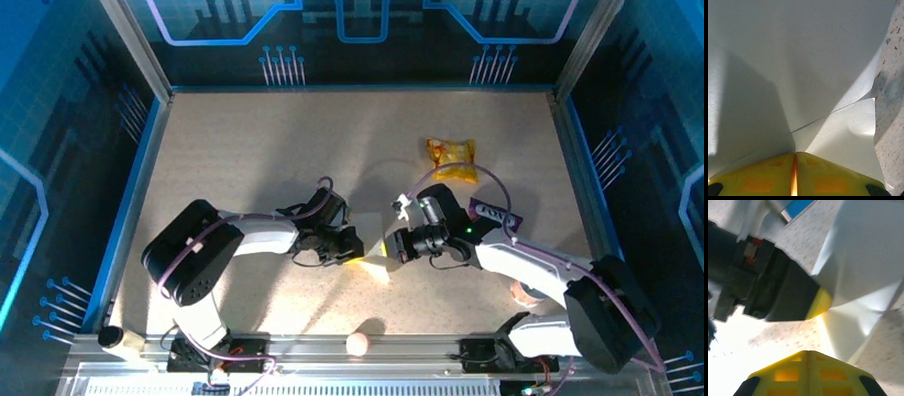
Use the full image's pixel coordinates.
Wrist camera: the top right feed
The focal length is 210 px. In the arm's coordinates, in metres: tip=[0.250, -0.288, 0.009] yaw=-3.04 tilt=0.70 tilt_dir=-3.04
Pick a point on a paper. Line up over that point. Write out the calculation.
Paper: at (780, 40)
Spot straight below the gripper: (792, 162)
Gap right in the image ~ -0.004 m
Gap up in the image ~ 0.057 m
Image right, in the arm's axes = (cos(yaw), sin(yaw)) = (cos(-3.04), sin(-3.04)) = (-0.995, -0.101)
Image up, in the arm's axes = (-sin(yaw), cos(yaw)) = (0.101, -0.995)
Move = gap right * image right + gap up * image up = -0.004 * (-0.995, -0.101) + 0.057 * (0.101, -0.995) = (0.010, -0.056) m
Goal = tip + move = (0.250, -0.288) + (0.010, -0.056) = (0.260, -0.344) m
Length of the move = sqrt(0.010**2 + (-0.056)**2) = 0.057 m
Lined up already (within 0.02 m)? 0.057 >= 0.02, so no
